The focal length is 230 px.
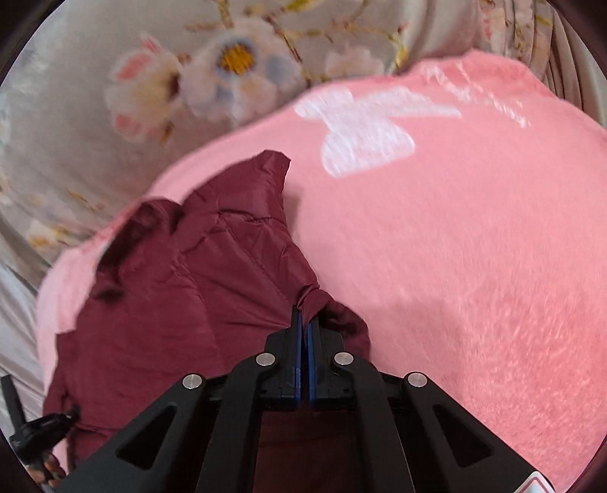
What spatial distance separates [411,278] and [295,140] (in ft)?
0.856

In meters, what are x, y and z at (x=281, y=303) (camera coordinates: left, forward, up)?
(0.014, 0.137, -0.029)

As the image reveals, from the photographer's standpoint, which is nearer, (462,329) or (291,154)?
(462,329)

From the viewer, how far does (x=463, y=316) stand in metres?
0.105

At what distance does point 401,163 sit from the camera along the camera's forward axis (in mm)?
200

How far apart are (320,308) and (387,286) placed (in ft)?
0.167

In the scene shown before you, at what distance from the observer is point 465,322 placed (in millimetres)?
103

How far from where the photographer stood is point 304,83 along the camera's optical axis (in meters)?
0.375

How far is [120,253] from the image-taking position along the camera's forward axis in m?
0.317

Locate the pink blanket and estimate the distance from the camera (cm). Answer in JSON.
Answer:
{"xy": [474, 266], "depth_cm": 11.9}

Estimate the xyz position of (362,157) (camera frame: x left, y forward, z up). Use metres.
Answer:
(-0.060, 0.227, 0.102)

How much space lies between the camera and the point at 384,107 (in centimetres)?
28.3

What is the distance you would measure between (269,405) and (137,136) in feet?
1.625

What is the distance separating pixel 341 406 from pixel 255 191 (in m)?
0.170

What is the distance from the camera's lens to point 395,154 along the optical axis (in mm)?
210

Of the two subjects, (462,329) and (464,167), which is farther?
(464,167)

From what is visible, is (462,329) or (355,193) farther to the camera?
(355,193)

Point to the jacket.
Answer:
(182, 303)

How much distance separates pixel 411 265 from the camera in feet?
0.456
